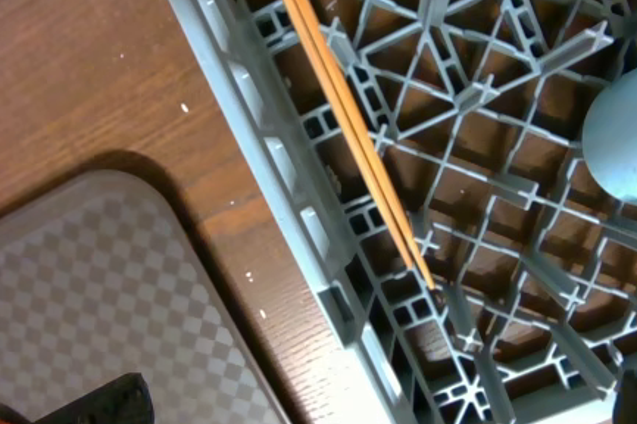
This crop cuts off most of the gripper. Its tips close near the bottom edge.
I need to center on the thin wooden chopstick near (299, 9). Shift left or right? left
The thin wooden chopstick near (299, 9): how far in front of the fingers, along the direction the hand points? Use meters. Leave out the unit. 0.232
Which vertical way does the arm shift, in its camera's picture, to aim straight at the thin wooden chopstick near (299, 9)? up
